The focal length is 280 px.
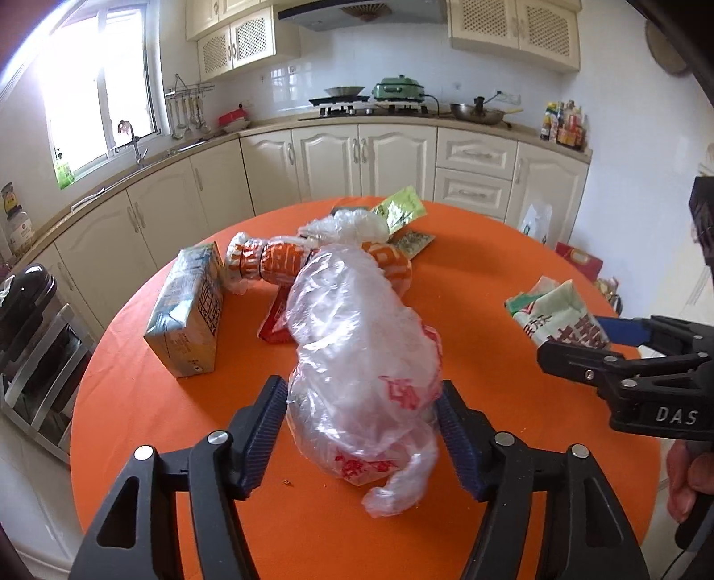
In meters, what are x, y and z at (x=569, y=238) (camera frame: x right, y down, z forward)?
(1.206, -0.347, 1.253)

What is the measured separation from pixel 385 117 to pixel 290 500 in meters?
1.552

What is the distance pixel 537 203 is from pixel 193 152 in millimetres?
1892

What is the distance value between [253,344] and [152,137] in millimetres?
2143

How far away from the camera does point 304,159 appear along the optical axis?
1.555 meters

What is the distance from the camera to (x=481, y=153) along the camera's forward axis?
1.196m

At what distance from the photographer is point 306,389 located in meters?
0.107

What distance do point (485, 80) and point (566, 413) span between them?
2.033 meters

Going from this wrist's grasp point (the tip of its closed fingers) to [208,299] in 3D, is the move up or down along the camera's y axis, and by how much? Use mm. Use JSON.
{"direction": "up", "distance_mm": 35}

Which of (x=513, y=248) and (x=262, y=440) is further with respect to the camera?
(x=513, y=248)

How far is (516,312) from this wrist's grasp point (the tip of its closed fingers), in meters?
0.105

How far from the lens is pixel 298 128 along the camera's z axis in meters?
1.433

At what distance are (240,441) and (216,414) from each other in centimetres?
12.6

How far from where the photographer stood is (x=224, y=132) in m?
1.940

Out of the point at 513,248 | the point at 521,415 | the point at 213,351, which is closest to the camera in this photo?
the point at 521,415

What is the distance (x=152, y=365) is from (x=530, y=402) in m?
0.320

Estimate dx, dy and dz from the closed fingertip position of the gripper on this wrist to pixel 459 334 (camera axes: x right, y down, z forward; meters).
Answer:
(0.087, -0.005, 0.098)

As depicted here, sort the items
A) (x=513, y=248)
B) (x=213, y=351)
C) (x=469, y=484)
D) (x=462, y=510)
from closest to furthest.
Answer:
(x=469, y=484) → (x=462, y=510) → (x=213, y=351) → (x=513, y=248)

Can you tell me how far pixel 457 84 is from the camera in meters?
1.395

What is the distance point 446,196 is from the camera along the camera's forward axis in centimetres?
141.7

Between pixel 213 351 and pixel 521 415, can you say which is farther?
pixel 213 351

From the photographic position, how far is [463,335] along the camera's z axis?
0.744 feet

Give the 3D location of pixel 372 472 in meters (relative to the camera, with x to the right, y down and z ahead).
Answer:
(0.006, 0.069, 0.098)

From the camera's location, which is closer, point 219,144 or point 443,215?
point 443,215

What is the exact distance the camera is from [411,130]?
124.9cm

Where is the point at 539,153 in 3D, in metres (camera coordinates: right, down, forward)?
(0.915, -0.735, 1.065)

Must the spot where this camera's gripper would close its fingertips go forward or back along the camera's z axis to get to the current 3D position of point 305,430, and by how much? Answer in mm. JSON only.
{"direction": "back", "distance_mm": 28}
